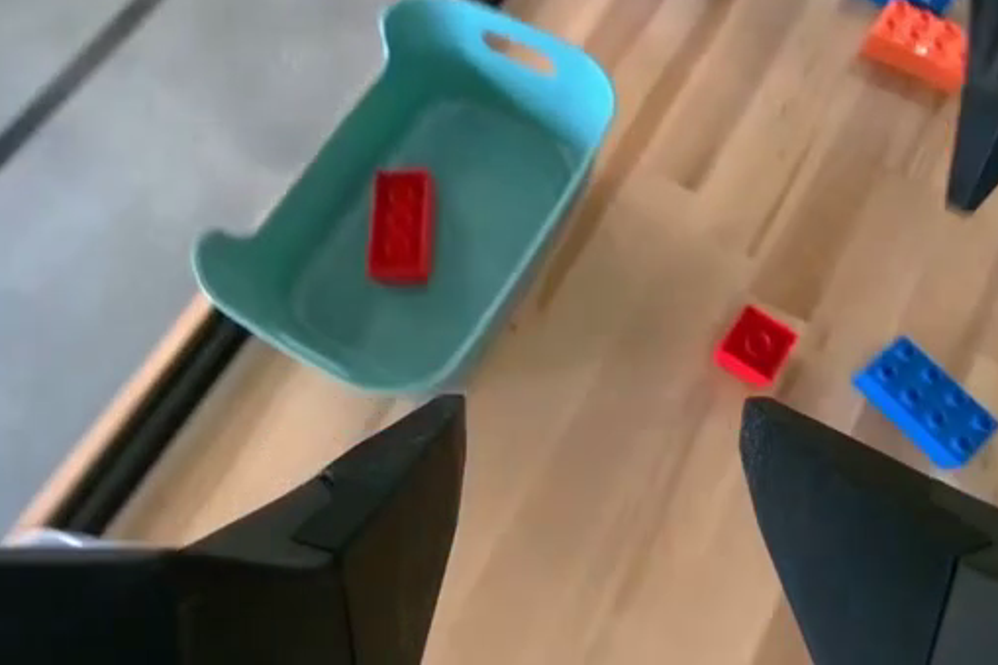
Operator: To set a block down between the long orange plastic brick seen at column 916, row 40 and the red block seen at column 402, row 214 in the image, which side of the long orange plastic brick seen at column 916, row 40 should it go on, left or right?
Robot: left
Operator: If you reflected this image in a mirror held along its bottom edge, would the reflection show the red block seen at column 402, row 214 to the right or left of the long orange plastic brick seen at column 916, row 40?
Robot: left
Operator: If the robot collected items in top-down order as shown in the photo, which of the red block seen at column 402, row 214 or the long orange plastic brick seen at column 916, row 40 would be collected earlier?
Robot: the long orange plastic brick
